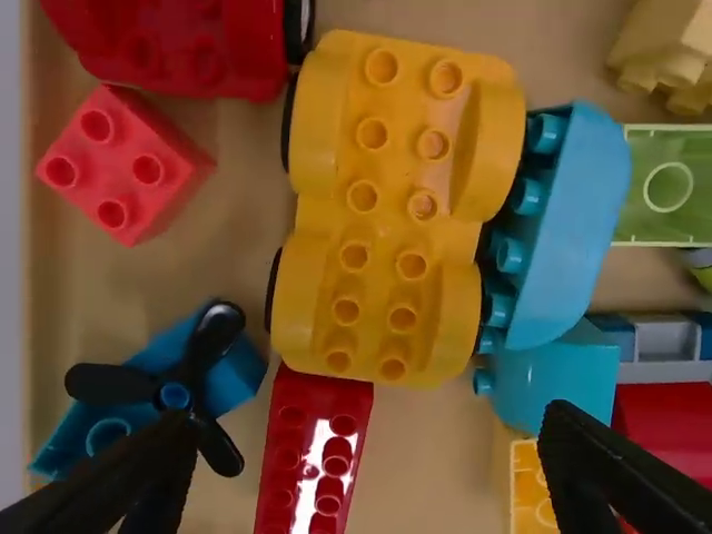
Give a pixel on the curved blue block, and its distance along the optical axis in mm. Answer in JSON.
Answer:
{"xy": [573, 228], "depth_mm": 111}

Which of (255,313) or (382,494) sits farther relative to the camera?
(382,494)

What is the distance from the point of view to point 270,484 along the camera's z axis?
5.84 inches

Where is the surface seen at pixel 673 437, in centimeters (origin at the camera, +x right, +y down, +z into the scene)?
(9.8, 5.3, 13.7)

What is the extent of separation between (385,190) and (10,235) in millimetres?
133

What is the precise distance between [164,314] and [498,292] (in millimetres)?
117

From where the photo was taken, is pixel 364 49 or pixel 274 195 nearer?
pixel 364 49

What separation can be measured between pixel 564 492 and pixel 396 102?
9.4cm

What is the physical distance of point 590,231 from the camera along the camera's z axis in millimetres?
111

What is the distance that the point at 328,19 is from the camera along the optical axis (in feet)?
0.426

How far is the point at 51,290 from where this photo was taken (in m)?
0.152

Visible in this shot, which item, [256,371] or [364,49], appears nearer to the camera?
[364,49]

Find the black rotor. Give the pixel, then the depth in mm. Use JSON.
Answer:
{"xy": [203, 356], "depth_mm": 135}

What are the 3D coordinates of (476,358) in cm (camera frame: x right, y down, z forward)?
(4.1, 3.2, 16.0)

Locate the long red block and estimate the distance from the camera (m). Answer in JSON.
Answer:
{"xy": [313, 456], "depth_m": 0.145}

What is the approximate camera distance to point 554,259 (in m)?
0.113

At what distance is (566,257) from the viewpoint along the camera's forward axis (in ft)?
0.370

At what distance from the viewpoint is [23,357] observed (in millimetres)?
154

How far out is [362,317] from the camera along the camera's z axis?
0.123 m

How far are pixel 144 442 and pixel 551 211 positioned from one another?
103 mm
